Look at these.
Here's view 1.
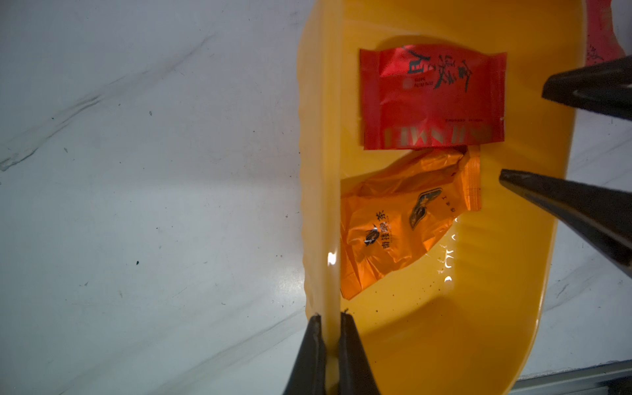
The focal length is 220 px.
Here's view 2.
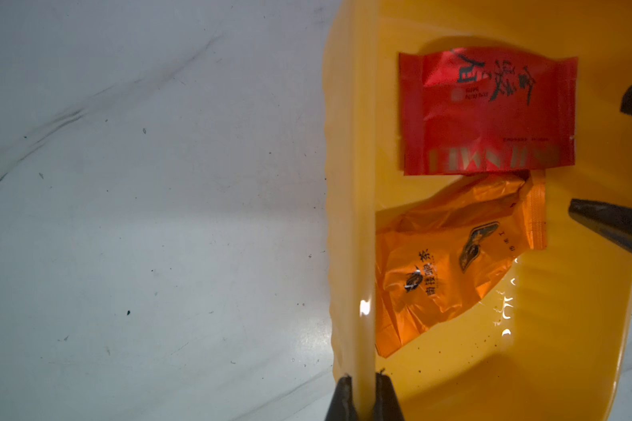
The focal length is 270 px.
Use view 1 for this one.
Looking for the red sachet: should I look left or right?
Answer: Right.
